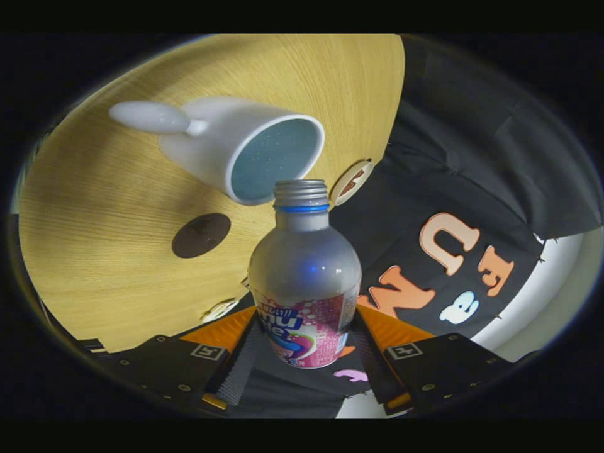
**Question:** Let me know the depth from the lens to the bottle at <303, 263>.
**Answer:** ~0.097 m

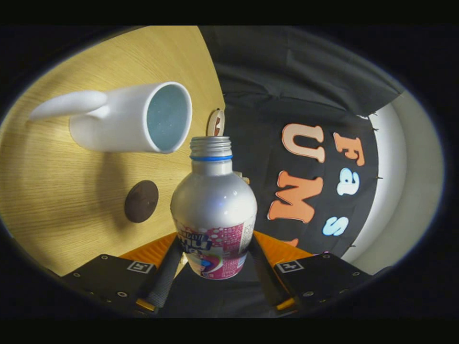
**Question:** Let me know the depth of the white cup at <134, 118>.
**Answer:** ~0.083 m

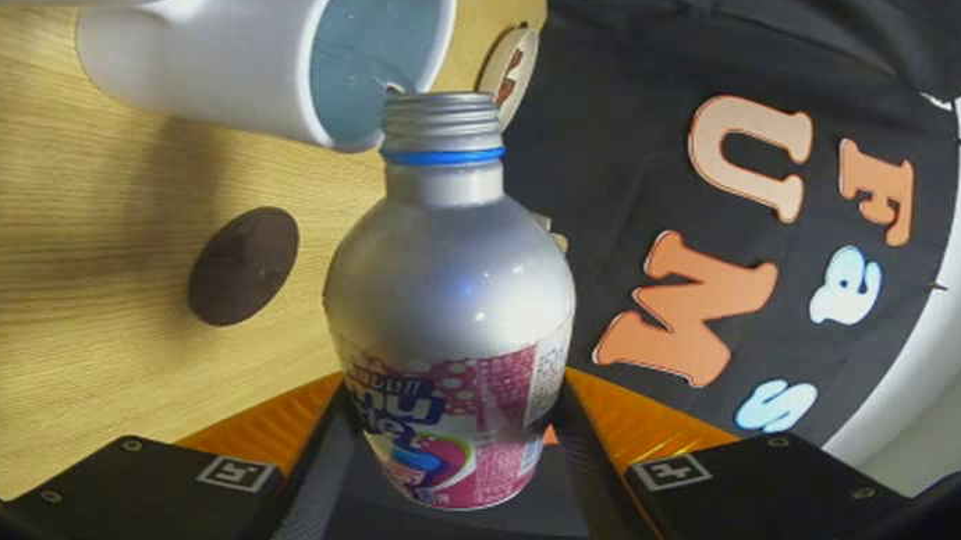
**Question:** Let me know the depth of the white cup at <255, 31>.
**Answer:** ~0.083 m

